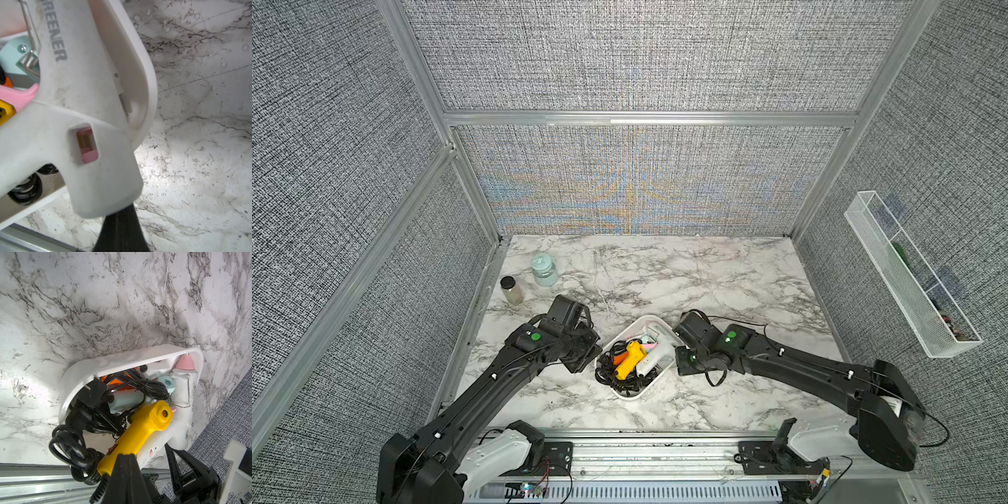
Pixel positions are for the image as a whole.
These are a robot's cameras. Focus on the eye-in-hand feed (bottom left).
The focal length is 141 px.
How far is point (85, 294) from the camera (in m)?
0.157
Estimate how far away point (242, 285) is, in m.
0.318
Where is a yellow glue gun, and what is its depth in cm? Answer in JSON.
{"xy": [140, 433], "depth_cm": 16.9}
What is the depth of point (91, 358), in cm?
19.5
